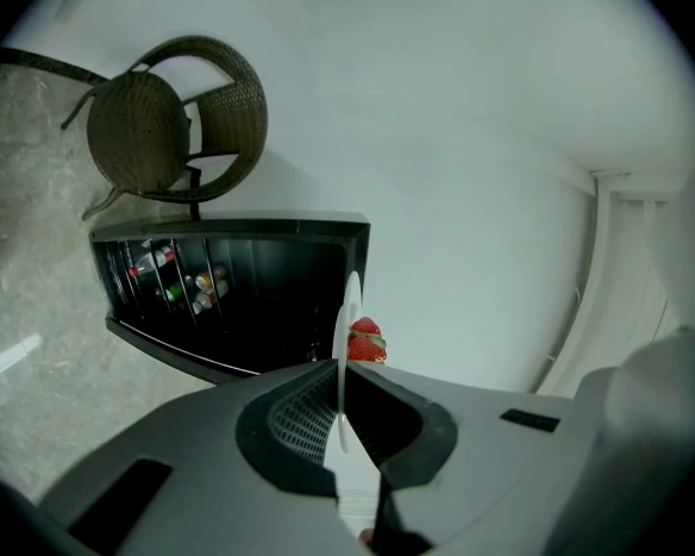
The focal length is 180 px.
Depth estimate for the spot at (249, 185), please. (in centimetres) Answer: 70.5
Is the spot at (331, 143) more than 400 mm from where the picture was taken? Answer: Yes.
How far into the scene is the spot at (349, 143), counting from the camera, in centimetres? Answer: 63.8
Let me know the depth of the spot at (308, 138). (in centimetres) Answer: 63.5
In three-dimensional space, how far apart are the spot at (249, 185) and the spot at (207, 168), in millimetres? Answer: 293
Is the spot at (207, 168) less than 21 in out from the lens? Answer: No.
